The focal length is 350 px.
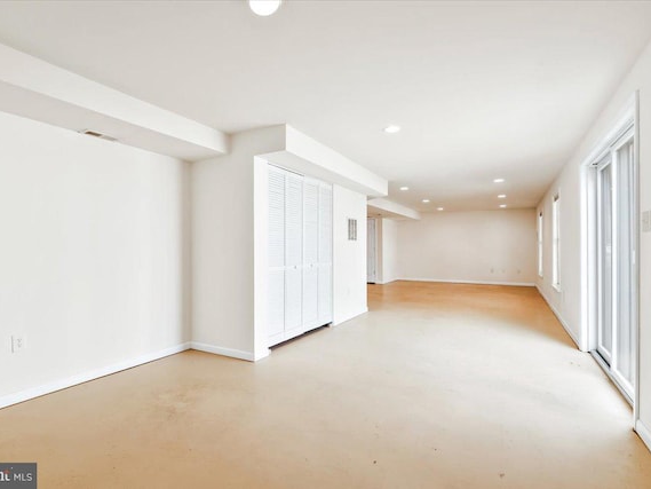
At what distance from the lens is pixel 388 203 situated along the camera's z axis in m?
9.09

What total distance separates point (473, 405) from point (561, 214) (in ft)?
14.4

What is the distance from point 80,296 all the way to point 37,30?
2138mm

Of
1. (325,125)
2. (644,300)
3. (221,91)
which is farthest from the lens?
(325,125)

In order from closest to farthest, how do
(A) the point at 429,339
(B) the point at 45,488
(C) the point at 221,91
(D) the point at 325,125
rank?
(B) the point at 45,488, (C) the point at 221,91, (D) the point at 325,125, (A) the point at 429,339

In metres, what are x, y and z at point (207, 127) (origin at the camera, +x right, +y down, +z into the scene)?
(-1.23, -1.21, 3.64)

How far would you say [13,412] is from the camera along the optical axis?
100 inches

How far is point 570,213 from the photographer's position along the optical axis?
4.87 metres

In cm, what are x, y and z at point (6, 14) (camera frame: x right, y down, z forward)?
(-169, -122, 185)

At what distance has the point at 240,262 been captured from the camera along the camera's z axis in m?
3.86

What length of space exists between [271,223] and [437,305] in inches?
180

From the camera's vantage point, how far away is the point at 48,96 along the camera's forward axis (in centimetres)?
237

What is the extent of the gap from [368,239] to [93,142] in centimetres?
905

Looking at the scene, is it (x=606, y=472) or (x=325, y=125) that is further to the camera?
(x=325, y=125)

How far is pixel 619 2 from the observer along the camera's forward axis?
69.9 inches

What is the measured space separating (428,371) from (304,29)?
310cm

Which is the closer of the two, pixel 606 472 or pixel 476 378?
pixel 606 472

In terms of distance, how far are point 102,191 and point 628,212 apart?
473 cm

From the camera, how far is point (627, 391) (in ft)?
9.48

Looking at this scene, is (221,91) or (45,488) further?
(221,91)

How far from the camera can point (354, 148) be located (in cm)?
440

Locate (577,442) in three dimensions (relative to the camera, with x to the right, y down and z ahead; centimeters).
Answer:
(156, 123, 219)

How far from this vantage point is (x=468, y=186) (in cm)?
709
